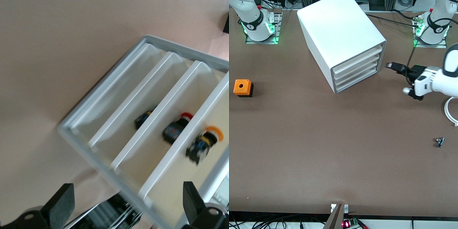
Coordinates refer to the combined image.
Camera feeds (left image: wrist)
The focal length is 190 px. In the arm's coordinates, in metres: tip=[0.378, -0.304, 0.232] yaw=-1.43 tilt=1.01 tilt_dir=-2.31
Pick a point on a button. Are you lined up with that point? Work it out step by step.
Button: pixel (207, 140)
Going straight down, the gripper lands at: (22, 80)
Error right in the picture ≈ 0.187 m
Error up in the picture ≈ -0.112 m
Picture right, in the arm's axes = (cos(yaw), sin(yaw)) = (cos(-1.43), sin(-1.43)) = (0.140, -0.990)
Picture up, in the arm's axes = (-sin(yaw), cos(yaw)) = (0.990, 0.140)
Move = error right · picture right + error up · picture up = 0.187 · (0.140, -0.990) + (-0.112) · (0.990, 0.140) = (-0.085, -0.201) m
Goal = tip + move = (0.378, -0.304) + (-0.085, -0.201) = (0.293, -0.505) m
Length of the move = √((-0.085)² + (-0.201)²) = 0.218 m
Lined up (within 0.02 m)? 0.218 ≥ 0.02, so no
